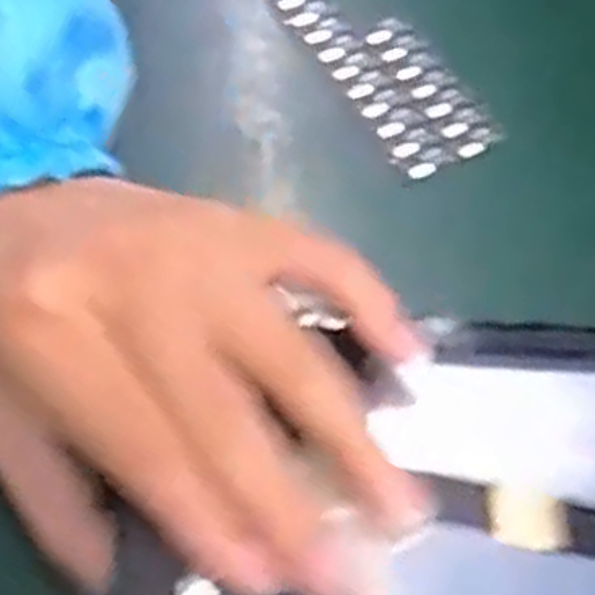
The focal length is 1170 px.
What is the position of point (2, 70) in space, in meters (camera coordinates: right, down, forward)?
(-0.077, -0.059, 0.307)

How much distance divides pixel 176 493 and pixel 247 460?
0.017m

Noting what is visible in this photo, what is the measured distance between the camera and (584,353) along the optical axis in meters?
0.310

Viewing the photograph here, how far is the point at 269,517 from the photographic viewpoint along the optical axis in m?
0.263

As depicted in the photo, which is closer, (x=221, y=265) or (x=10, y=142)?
(x=221, y=265)

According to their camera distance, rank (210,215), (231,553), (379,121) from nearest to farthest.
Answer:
(231,553), (210,215), (379,121)

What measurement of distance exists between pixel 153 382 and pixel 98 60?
0.104 m

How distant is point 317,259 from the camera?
289mm

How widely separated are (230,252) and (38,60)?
7.7 centimetres

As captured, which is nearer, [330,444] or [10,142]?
[330,444]

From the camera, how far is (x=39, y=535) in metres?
0.299

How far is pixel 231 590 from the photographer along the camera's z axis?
263 millimetres

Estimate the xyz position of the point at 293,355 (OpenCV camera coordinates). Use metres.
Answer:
(-0.001, 0.013, 0.275)

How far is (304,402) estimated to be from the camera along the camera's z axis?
10.80 inches

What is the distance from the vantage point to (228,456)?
10.41 inches

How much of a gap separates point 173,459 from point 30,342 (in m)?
0.040

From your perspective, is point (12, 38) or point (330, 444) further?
point (12, 38)

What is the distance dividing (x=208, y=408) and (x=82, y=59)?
11.0 cm

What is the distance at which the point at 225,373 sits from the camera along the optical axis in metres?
0.267

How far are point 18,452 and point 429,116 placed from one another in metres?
0.182

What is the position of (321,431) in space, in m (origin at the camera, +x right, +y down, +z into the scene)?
(0.006, 0.031, 0.276)

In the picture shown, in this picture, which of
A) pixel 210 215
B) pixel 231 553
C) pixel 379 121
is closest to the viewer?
pixel 231 553

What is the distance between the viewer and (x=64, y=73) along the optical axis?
315 millimetres
